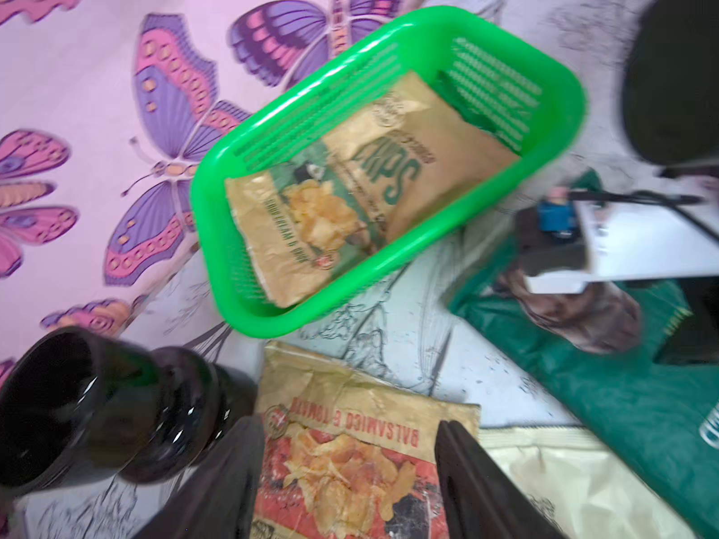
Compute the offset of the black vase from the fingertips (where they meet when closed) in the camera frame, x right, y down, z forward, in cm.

(-14.7, 3.0, 8.3)

